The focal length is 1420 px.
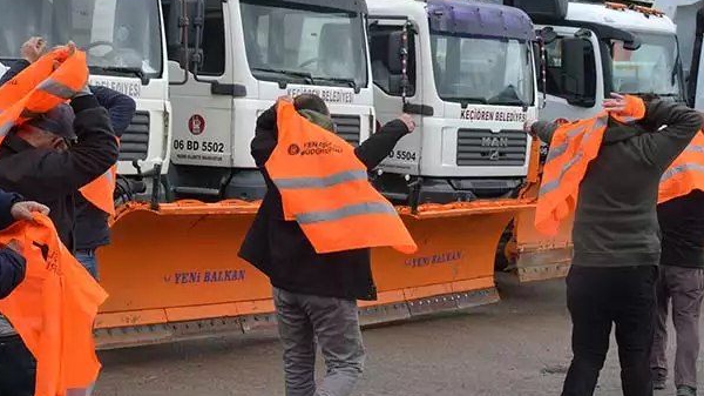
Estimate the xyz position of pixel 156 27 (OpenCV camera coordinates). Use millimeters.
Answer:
(-1531, -1333, 11129)

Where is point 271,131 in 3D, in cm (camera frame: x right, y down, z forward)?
(-39, -32, 691)

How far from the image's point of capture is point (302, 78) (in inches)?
499

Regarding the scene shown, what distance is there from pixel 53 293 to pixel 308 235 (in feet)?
6.72

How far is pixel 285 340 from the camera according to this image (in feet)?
21.7

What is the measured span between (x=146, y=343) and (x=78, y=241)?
2.44 metres

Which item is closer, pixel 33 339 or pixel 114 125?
pixel 33 339

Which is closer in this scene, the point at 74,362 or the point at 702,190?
the point at 74,362

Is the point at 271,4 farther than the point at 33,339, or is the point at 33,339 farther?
the point at 271,4

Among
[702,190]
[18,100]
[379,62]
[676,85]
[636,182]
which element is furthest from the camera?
[676,85]

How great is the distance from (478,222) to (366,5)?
2695mm

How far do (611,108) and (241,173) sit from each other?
5.82 m

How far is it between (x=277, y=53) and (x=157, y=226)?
3.46 metres

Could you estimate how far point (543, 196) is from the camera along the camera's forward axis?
7583 mm

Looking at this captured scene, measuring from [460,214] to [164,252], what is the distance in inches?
120

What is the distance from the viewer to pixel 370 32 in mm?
14058

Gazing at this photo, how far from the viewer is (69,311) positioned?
465 cm

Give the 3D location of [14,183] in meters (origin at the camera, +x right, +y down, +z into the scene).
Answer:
(-1.26, -0.05, 5.31)

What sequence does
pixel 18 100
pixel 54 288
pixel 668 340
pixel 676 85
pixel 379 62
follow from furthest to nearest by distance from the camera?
1. pixel 676 85
2. pixel 379 62
3. pixel 668 340
4. pixel 18 100
5. pixel 54 288

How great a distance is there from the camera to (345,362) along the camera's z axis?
256 inches

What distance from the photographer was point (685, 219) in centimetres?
896

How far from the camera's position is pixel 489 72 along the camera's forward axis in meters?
14.4

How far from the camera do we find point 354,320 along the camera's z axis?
257 inches
